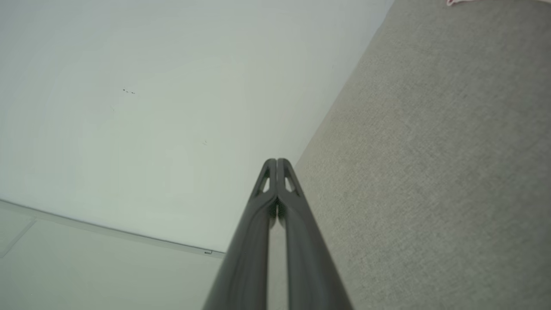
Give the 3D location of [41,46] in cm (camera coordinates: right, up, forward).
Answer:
(-63.3, 29.2, 53.2)

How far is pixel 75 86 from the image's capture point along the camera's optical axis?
60.3 cm

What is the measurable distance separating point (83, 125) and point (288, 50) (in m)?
0.70

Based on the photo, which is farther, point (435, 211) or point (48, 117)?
point (48, 117)

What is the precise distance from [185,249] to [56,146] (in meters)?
0.69

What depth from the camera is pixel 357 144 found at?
0.27 meters

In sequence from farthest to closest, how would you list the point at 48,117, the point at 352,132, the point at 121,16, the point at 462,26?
the point at 48,117 > the point at 121,16 > the point at 352,132 > the point at 462,26

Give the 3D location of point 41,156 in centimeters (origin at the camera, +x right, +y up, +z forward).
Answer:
(-85.6, -1.4, 73.2)

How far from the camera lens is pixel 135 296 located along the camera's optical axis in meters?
0.88

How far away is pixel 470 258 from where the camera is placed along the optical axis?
0.12 m

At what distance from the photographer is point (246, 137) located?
0.70 m

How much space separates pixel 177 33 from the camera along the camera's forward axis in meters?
0.53

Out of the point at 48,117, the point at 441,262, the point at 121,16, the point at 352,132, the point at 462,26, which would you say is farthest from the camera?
the point at 48,117

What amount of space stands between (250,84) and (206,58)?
0.447ft

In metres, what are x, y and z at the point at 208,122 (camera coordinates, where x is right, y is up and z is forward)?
(-0.210, 0.099, 0.670)

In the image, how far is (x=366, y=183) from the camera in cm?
22.9

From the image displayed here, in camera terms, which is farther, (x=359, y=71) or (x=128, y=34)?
(x=128, y=34)

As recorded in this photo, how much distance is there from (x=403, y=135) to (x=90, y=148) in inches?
36.83

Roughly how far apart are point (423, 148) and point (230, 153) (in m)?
0.62

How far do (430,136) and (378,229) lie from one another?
0.312 ft

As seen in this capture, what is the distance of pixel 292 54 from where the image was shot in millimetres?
560

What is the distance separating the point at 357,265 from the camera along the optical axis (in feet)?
0.67

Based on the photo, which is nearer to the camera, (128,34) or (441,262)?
(441,262)
